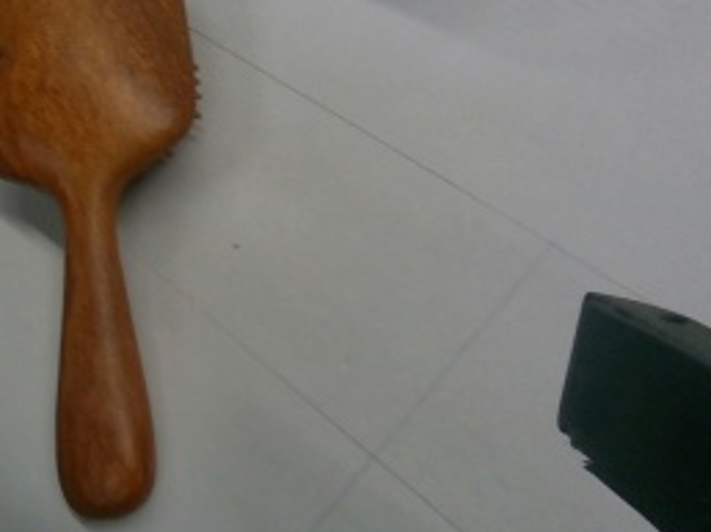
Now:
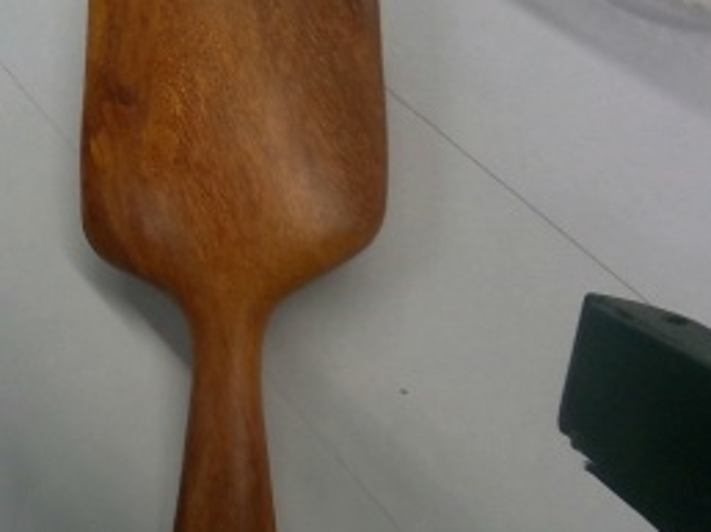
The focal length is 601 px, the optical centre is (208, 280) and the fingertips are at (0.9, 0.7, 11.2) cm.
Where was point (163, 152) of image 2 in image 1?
[28, 85]
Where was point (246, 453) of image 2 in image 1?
[107, 289]
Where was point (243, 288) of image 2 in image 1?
[92, 168]
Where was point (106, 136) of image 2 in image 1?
out of view
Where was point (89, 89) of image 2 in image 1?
out of view
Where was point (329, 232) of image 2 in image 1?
[151, 122]
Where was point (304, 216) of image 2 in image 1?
[131, 112]
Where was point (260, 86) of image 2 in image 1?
[92, 30]
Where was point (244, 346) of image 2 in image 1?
[98, 211]
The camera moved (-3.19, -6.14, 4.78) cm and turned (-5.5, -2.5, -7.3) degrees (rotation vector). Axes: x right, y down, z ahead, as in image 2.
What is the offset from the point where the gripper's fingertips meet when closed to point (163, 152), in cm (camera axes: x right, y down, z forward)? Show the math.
Match in image 1: (28, 85)
Lens distortion: small
Corrected for the turn = (28, 85) rotated by (5.5, 2.5, 7.3) degrees = (80, 1)
Parallax in y = 1 - 152 = -151 px
Pixels from centre = 1 - 280 = -279 px
Depth = (focal length * move down - pixels from centre * move ahead) / parallax = (601 * (-6.14) - (-279) * 4.78) / (-151) = (-3690.14 - (-1333.62)) / (-151) = -2356.52 / (-151) = 15.6 cm
Right of the camera = (x - centre x) * depth / focal length = (163 - 208) * 15.6 / 601 = -1.2 cm
Down from the camera = (y - centre y) * depth / focal length = (152 - 280) * 15.6 / 601 = -3.3 cm
Offset = (right, down, depth) - fingertips = (-1.2, -3.3, 15.6) - (0.9, 0.7, 11.2) = (-2.1, -4.0, 4.4) cm
Is that point where the fingertips would close? no
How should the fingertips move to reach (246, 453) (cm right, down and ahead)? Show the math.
Match in image 1: (107, 289)
Lens distortion: small
Corrected for the turn = (107, 289) rotated by (5.5, 2.5, 7.3) degrees = (137, 220)
Parallax in y = 220 - 453 = -233 px
Pixels from centre = 220 - 280 = -60 px
Depth = (focal length * move down - pixels from centre * move ahead) / parallax = (601 * (-6.14) - (-60) * 4.78) / (-233) = (-3690.14 - (-286.8)) / (-233) = -3403.34 / (-233) = 14.6 cm
Right of the camera = (x - centre x) * depth / focal length = (246 - 208) * 14.6 / 601 = 0.9 cm
Down from the camera = (y - centre y) * depth / focal length = (453 - 280) * 14.6 / 601 = 4.2 cm
Offset = (right, down, depth) - fingertips = (0.9, 4.2, 14.6) - (0.9, 0.7, 11.2) = (0.0, 3.5, 3.4) cm
Is that point where the fingertips would close? no
